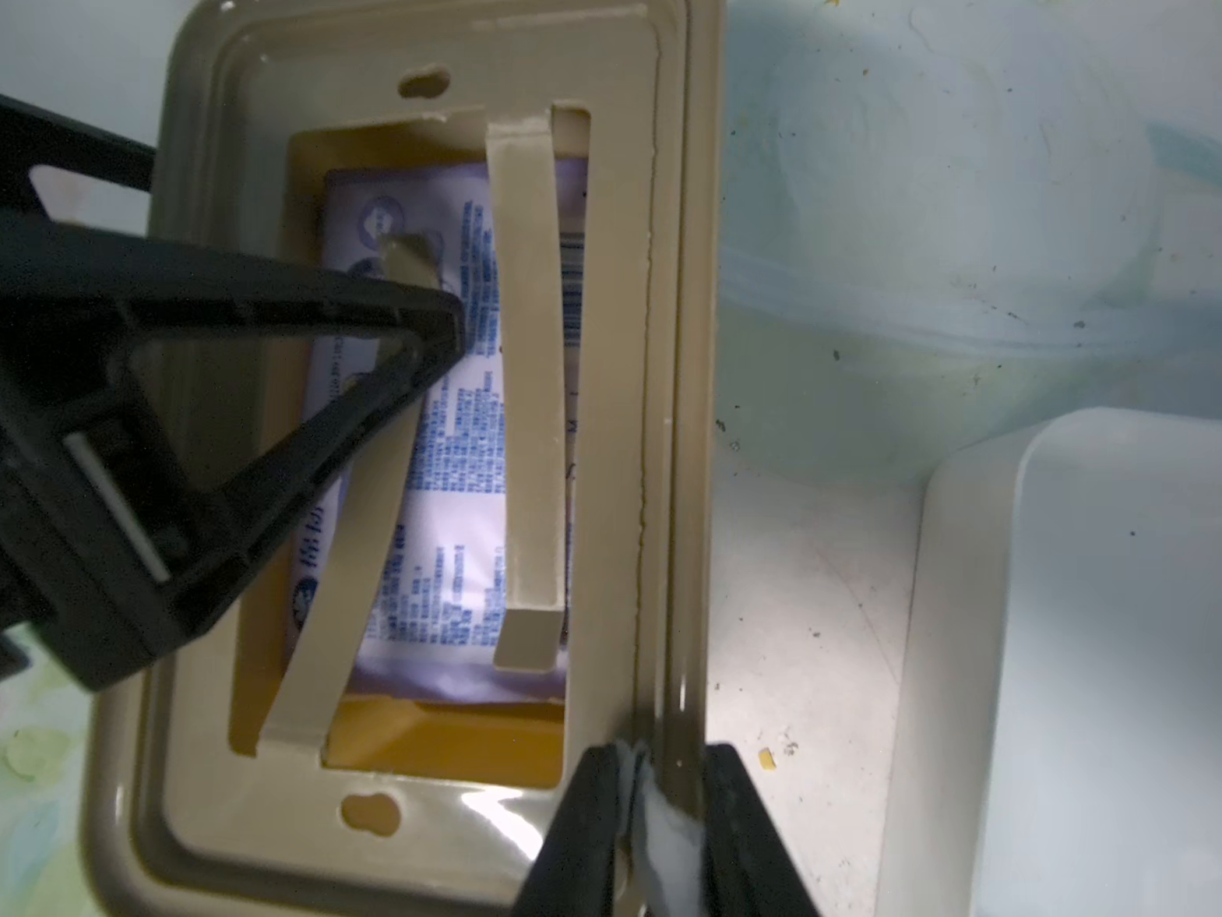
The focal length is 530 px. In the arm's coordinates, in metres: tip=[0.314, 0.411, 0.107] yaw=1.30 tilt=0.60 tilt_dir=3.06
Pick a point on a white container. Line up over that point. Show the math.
White container: at (1139, 752)
Going straight down, the gripper lands at: (649, 765)
Error right in the image ≈ 0.149 m
Error up in the image ≈ -0.024 m, ignoring height (the point only appears above the landing spot because of the viewpoint)
Image right, in the arm's axes = (cos(yaw), sin(yaw)) = (cos(1.30), sin(1.30)) = (0.267, 0.964)
Image up, in the arm's axes = (-sin(yaw), cos(yaw)) = (-0.964, 0.267)
Move = error right × image right + error up × image up = 0.149 × (0.267, 0.964) + (-0.024) × (-0.964, 0.267) = (0.063, 0.137) m
New position = tip + move = (0.314, 0.411) + (0.063, 0.137) = (0.377, 0.548) m
Length of the move = √(0.063² + 0.137²) = 0.151 m
Lined up before moving (within 0.02 m)? 0.151 ≥ 0.02, so no
